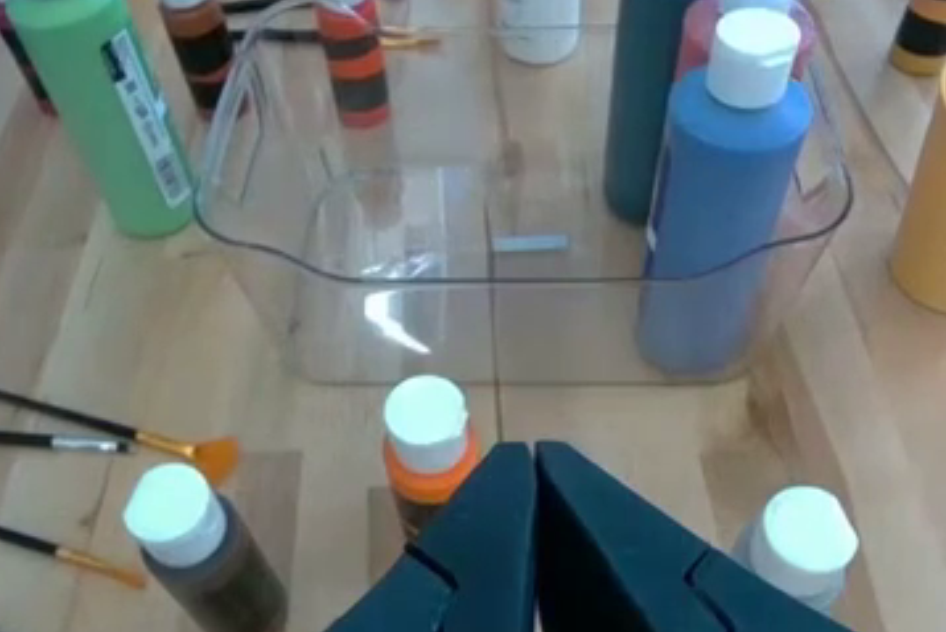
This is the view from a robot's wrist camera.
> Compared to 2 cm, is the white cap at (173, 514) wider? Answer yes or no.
yes
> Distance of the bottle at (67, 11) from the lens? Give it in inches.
14.4 in
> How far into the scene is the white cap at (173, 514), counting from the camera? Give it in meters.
0.262 m
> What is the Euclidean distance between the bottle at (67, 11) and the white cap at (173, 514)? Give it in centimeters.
23.5 cm
